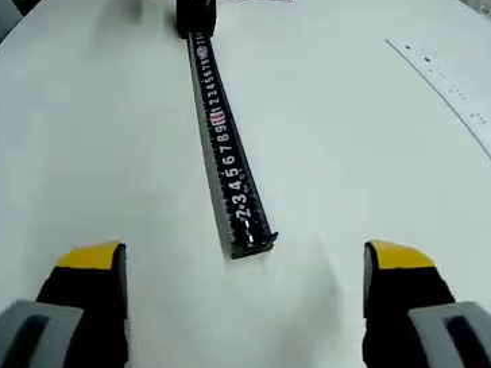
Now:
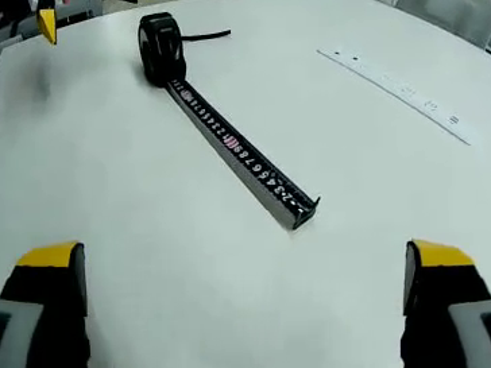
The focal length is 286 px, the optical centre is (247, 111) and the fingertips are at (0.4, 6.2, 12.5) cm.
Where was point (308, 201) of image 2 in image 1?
[265, 230]
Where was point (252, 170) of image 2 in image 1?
[221, 162]
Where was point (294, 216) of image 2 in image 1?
[237, 244]
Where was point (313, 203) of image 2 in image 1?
[270, 236]
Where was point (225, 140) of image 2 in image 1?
[212, 114]
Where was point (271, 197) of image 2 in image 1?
[223, 207]
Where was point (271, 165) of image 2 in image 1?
[246, 162]
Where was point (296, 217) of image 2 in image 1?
[238, 247]
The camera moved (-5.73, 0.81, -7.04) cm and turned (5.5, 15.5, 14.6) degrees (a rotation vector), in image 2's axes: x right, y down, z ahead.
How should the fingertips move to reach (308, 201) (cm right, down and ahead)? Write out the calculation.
In image 1: (265, 230)
Lens distortion: small
Without the rotation = (265, 230) rotated by (-5.5, -15.5, -14.6) degrees = (222, 265)
Shift in x = 222 - 308 = -86 px
Pixels from centre = 222 - 247 = -25 px
Depth = (focal length · move right - pixels from centre · move ahead) / shift = (286 · (-5.73) - (-25) · (-7.04)) / (-86) = (-1638.78 - 176) / (-86) = -1814.78 / (-86) = 21.1 cm
Right of the camera ≈ 4.7 cm
Down from the camera ≈ 7.0 cm
From the fingertips = (right, down, depth) - fingertips = (4.7, 7.0, 21.1) - (0.4, 6.2, 12.5) = (4.3, 0.8, 8.6) cm
Would closing now pinch that exact spot? no
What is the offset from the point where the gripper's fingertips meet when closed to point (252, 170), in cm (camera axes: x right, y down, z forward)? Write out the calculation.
In image 1: (221, 162)
Lens distortion: small
Without the rotation = (221, 162) rotated by (-5.5, -15.5, -14.6) degrees = (157, 210)
Shift in x = 157 - 252 = -95 px
Pixels from centre = 157 - 247 = -90 px
Depth = (focal length · move right - pixels from centre · move ahead) / shift = (286 · (-5.73) - (-90) · (-7.04)) / (-95) = (-1638.78 - 633.6) / (-95) = -2272.38 / (-95) = 23.9 cm
Right of the camera = (x - centre x) · depth / focal length = (252 - 247) · 23.9 / 286 = 0.4 cm
Down from the camera = (y - centre y) · depth / focal length = (170 - 111) · 23.9 / 286 = 4.9 cm
From the fingertips = (right, down, depth) - fingertips = (0.4, 4.9, 23.9) - (0.4, 6.2, 12.5) = (0.0, -1.3, 11.4) cm
Would closing now pinch that exact spot? no
